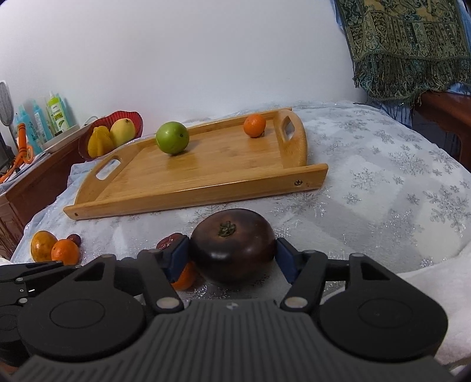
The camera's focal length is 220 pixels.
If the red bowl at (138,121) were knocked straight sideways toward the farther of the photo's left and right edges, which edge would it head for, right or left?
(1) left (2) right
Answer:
(2)
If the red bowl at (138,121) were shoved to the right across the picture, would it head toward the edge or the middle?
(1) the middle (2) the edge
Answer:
(1)
